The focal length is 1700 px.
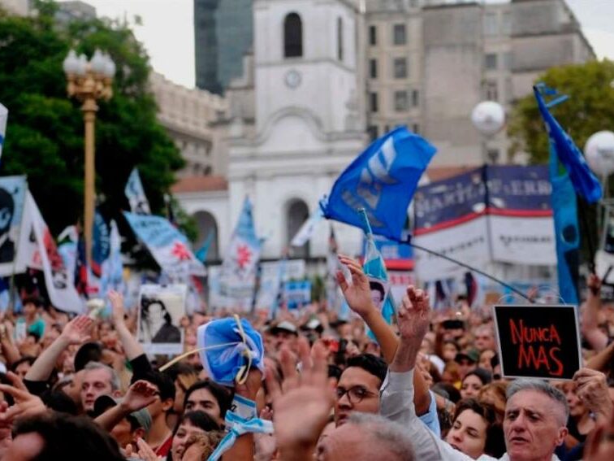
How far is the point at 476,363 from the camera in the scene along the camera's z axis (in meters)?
12.5

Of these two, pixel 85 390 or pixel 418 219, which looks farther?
pixel 418 219

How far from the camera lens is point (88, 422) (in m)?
4.14

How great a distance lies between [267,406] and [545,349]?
54.8 inches

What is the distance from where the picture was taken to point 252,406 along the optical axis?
6772 millimetres

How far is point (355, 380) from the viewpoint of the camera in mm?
6549

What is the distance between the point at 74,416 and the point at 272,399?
25.2 inches

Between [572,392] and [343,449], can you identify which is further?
[572,392]

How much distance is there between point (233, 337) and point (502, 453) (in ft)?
4.80

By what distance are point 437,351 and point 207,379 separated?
5.04 metres

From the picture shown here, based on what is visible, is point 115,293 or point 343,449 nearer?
point 343,449

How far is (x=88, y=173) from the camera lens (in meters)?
23.8

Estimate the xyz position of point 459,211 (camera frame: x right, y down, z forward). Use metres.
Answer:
(1.85, -0.23, 20.67)

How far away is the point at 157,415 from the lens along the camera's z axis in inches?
341

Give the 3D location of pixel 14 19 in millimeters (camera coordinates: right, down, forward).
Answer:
(-8535, -6156, 49620)

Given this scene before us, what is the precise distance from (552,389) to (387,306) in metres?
2.32

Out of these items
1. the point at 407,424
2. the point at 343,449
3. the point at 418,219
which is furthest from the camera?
the point at 418,219

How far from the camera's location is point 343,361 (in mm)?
10916

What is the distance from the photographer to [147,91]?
56115 mm

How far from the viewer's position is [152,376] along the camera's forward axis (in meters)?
8.89

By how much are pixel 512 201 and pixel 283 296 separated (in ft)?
40.5

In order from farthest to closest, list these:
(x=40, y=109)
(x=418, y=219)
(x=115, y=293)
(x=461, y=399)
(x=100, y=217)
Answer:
1. (x=40, y=109)
2. (x=100, y=217)
3. (x=418, y=219)
4. (x=115, y=293)
5. (x=461, y=399)

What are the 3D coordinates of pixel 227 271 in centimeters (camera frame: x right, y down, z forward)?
(-134, 70, 2877)
